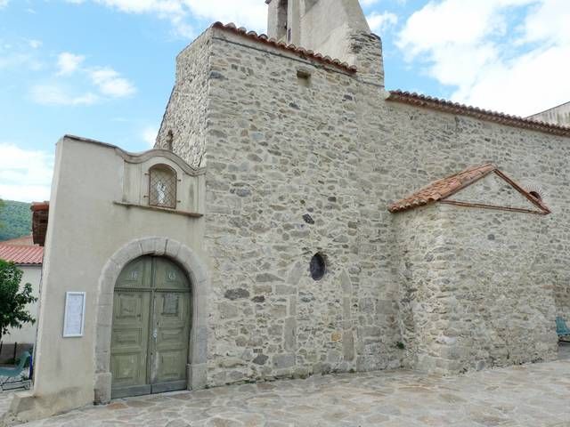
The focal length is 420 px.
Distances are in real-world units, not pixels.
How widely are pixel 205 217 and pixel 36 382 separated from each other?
123 inches

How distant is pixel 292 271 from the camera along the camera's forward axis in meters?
7.44

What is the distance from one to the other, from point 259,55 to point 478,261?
5.51 metres

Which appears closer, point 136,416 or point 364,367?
point 136,416

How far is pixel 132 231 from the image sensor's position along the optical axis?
6.23m

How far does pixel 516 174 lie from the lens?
412 inches

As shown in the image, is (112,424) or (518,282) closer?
(112,424)

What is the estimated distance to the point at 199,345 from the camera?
6422 mm

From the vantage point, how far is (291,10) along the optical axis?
474 inches

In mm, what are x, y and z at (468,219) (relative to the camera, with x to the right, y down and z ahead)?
(3344, 106, 7762)

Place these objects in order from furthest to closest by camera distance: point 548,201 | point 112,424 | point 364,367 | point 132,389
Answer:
point 548,201, point 364,367, point 132,389, point 112,424

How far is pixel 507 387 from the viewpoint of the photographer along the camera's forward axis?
247 inches

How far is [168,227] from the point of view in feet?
21.4

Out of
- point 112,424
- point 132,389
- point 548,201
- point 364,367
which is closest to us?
point 112,424

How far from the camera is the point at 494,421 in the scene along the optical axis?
15.9 ft

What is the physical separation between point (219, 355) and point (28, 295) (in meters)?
5.90

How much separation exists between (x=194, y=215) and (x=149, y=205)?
2.36 feet

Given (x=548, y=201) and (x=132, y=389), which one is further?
(x=548, y=201)

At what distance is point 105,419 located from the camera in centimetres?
502

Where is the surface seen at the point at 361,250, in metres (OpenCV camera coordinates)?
(1.50, 0.73, 8.37)

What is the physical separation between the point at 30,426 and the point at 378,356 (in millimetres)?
5696

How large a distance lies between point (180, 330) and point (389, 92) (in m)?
6.41

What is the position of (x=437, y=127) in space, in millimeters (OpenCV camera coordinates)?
(3489, -1963, 9703)
